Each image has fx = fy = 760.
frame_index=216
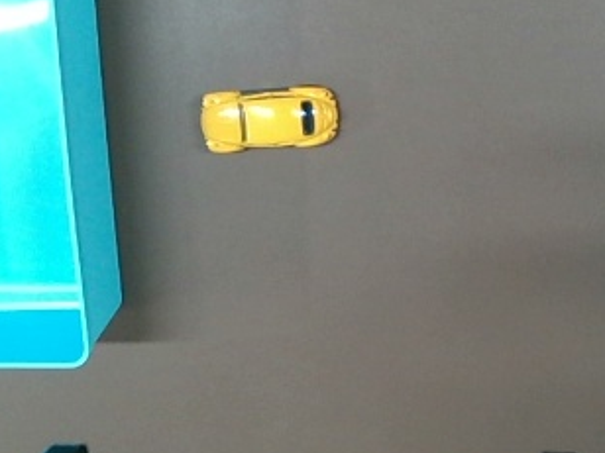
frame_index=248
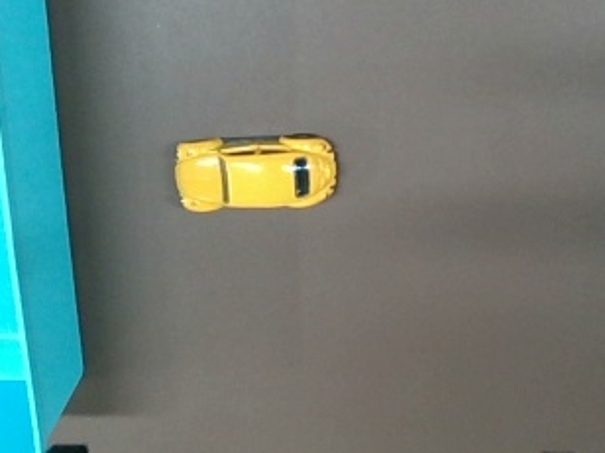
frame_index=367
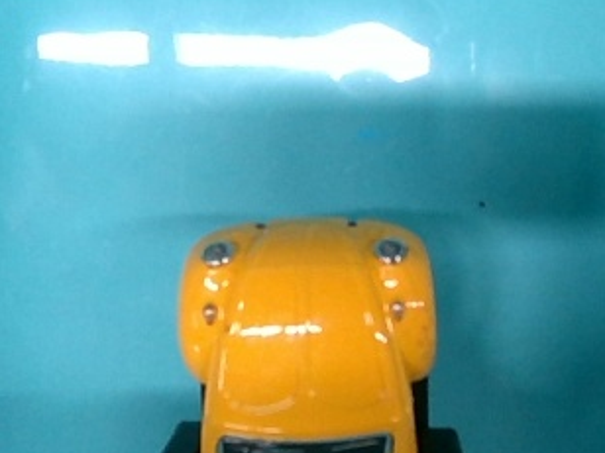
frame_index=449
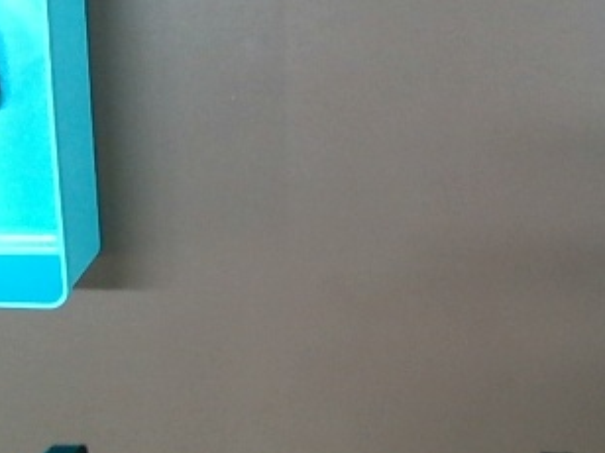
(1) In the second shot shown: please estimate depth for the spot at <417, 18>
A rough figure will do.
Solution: 48 cm.
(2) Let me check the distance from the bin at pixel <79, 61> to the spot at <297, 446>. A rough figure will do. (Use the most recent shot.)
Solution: Just about 38 cm.
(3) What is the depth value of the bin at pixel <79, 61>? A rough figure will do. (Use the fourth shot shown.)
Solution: The bin at pixel <79, 61> sits about 61 cm away.
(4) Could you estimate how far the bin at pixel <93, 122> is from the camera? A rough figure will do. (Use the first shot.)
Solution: The bin at pixel <93, 122> sits about 59 cm away.
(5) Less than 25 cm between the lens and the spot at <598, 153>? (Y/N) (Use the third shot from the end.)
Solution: N
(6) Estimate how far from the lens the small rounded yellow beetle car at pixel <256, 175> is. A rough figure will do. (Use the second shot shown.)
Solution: I'd say 49 cm.
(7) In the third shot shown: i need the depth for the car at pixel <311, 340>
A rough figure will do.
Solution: 13 cm from the camera.
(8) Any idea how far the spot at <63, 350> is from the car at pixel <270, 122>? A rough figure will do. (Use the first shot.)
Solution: They're about 23 cm apart.
